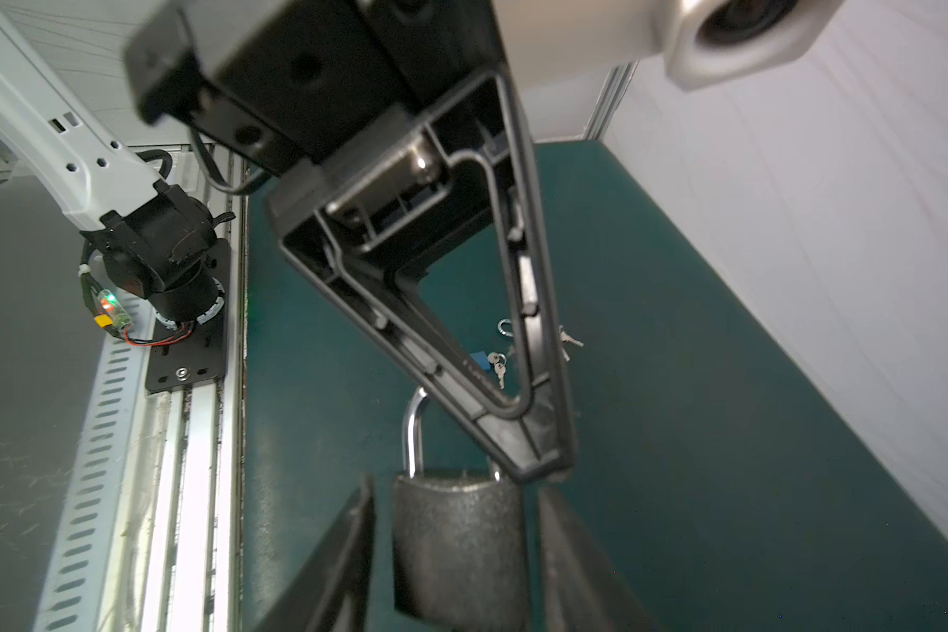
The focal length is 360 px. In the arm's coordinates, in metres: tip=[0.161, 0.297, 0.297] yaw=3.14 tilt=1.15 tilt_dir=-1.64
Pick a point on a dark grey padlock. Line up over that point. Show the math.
Dark grey padlock: pixel (458, 546)
Going straight down, the gripper lands at: (452, 506)
Error right in the image ≈ -0.001 m
Error up in the image ≈ -0.009 m
Image right, in the arm's axes = (cos(yaw), sin(yaw)) = (cos(3.14), sin(3.14)) = (-1.000, 0.002)
Image up, in the arm's axes = (-sin(yaw), cos(yaw)) = (-0.002, -1.000)
Move = error right × image right + error up × image up = -0.001 × (-1.000, 0.002) + (-0.009) × (-0.002, -1.000) = (0.001, 0.009) m
Target = tip + move = (0.161, 0.297) + (0.001, 0.009) = (0.162, 0.306) m
Distance to move = √(0.001² + 0.009²) = 0.009 m
Lined up to begin with (within 0.02 m)? 0.009 < 0.02, so yes
